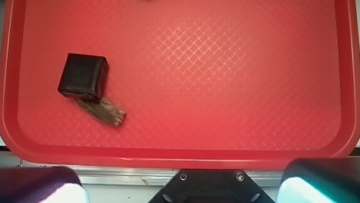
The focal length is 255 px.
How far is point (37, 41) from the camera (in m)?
0.307
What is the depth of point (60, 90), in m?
0.273
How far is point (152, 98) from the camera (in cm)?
29.6
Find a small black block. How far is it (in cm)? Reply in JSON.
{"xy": [84, 76], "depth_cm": 27.2}
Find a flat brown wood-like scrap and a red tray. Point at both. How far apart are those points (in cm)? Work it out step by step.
Flat brown wood-like scrap: pixel (104, 108), depth: about 28.5 cm
Red tray: pixel (342, 56), depth: about 29.3 cm
Gap across the image: about 28.5 cm
Depth gap = 29.3 - 28.5 = 0.8 cm
Straight-line distance = sqrt(gap across the image^2 + depth gap^2) = sqrt(28.5^2 + 0.8^2) = 28.5 cm
